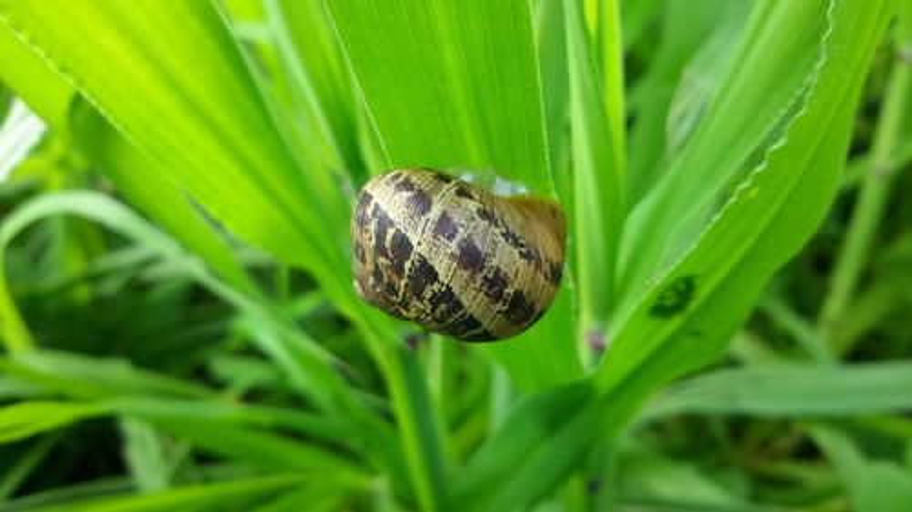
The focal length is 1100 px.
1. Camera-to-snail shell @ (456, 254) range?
6 in
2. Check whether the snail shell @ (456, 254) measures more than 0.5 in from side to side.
yes
